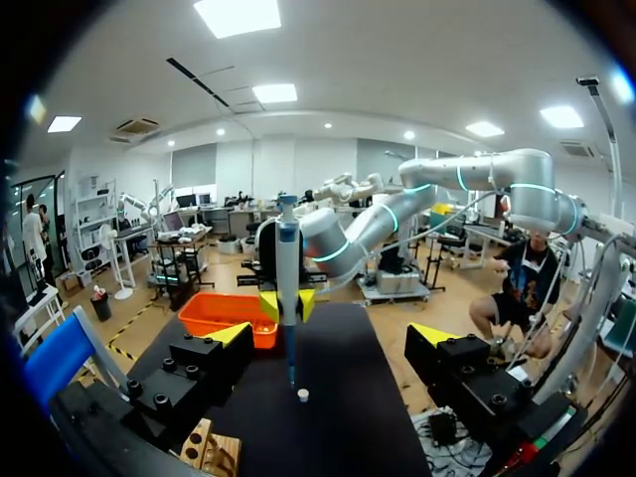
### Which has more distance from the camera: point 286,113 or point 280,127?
Point 280,127.

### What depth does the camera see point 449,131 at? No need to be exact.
Around 3.4 m.

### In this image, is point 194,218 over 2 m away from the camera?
Yes.

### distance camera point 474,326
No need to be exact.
Around 1.7 m.

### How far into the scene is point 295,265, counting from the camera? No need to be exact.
Around 0.2 m.

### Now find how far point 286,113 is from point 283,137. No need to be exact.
Around 1.5 m.

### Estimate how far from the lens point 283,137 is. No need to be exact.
Around 4.6 m.

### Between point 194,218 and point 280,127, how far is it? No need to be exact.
Around 3.1 m.

